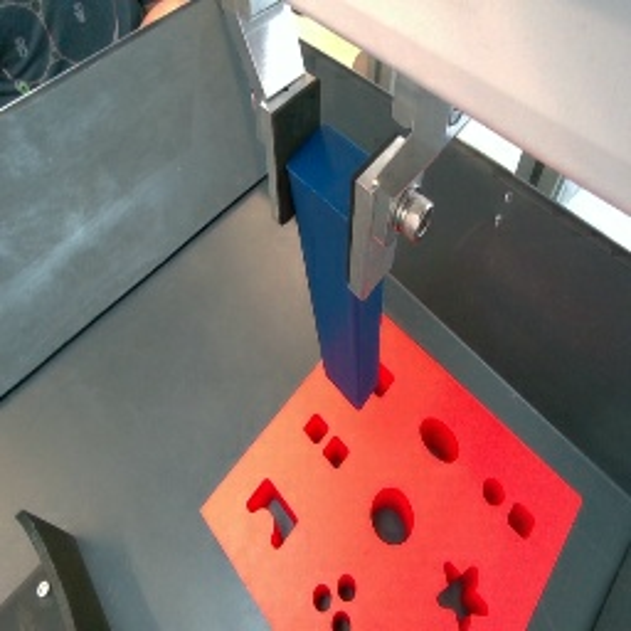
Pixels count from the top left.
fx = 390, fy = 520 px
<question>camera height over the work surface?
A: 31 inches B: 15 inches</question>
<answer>B</answer>
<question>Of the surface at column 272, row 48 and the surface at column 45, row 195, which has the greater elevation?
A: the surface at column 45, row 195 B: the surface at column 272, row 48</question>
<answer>B</answer>
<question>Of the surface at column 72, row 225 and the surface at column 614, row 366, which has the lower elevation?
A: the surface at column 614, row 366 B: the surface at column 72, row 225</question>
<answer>B</answer>
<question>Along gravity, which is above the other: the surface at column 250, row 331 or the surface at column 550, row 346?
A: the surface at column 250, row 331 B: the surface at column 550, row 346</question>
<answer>B</answer>
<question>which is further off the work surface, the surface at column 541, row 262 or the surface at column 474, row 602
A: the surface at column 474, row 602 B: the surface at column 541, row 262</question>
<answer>B</answer>
